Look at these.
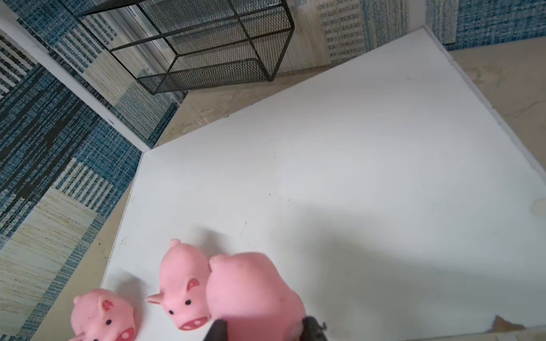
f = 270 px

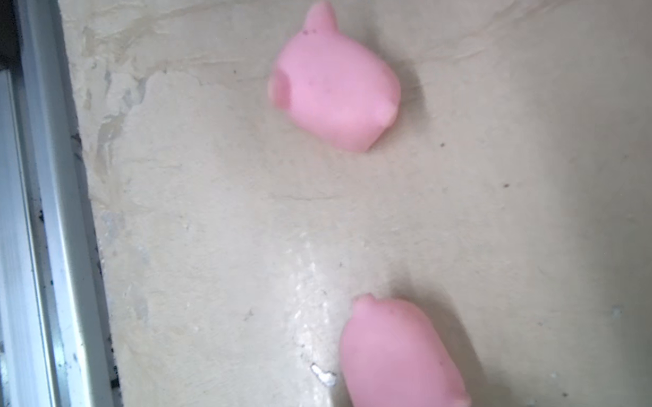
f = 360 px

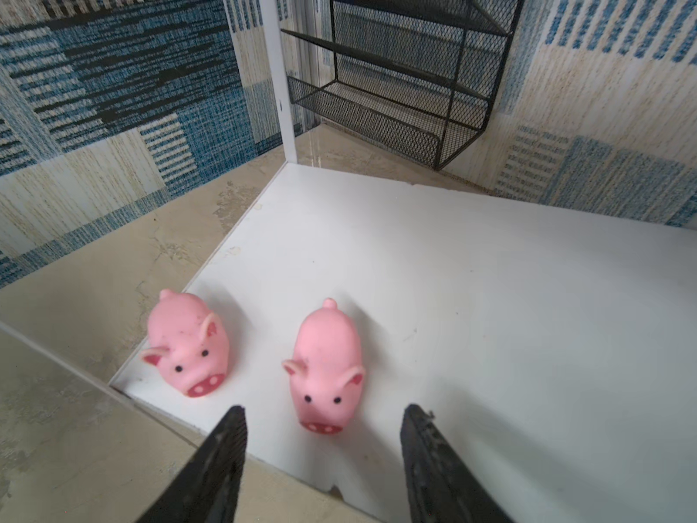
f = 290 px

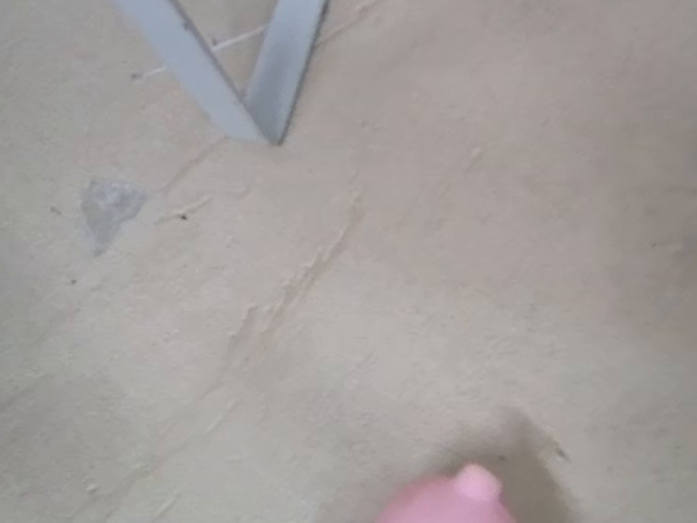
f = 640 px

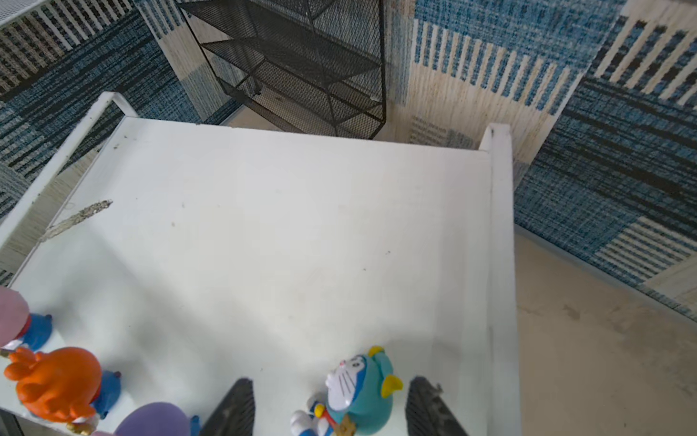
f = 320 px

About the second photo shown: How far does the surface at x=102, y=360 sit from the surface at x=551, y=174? Straight line: 0.184 metres.
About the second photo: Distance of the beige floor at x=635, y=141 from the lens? Depth: 0.103 metres.
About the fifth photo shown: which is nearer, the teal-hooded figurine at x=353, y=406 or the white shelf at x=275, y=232 The teal-hooded figurine is the nearer one.
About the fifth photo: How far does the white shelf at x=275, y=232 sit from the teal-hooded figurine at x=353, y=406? It comes to 0.103 metres.
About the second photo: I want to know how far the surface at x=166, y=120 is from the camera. It's 0.161 metres away.
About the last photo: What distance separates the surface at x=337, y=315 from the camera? 0.171 metres or so.
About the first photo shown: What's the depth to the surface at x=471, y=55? Depth: 0.391 metres.
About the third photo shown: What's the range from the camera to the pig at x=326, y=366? It's 0.116 metres away.
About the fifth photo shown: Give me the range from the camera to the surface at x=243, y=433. 0.084 metres.
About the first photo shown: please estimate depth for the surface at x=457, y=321 Roughly 0.110 metres.
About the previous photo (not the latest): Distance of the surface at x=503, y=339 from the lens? Roughly 0.126 metres from the viewpoint.
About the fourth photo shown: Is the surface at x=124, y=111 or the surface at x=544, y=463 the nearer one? The surface at x=544, y=463 sits closer.
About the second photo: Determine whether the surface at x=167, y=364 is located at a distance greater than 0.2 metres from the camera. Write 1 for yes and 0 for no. 0
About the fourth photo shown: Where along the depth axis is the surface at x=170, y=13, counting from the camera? About 0.112 metres from the camera.
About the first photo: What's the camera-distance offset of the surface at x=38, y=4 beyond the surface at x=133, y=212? 0.263 metres farther.
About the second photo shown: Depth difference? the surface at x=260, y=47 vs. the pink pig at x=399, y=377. Around 0.059 metres, I think.
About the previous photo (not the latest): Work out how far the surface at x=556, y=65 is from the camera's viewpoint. About 0.143 metres.
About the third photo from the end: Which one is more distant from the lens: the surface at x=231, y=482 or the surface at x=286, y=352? Farther: the surface at x=286, y=352
